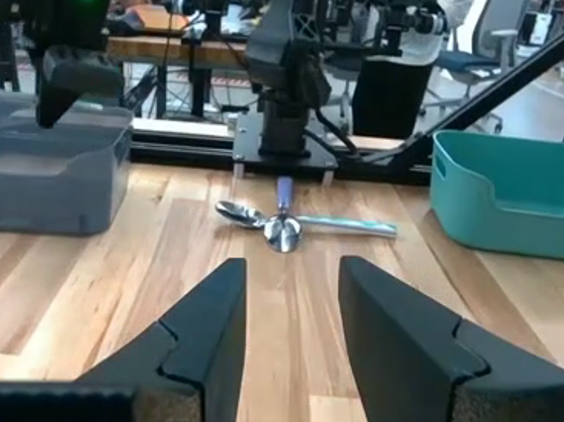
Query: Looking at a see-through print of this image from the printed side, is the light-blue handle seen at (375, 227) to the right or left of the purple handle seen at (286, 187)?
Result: right
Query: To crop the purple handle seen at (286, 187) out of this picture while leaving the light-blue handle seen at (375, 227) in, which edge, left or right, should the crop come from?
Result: left
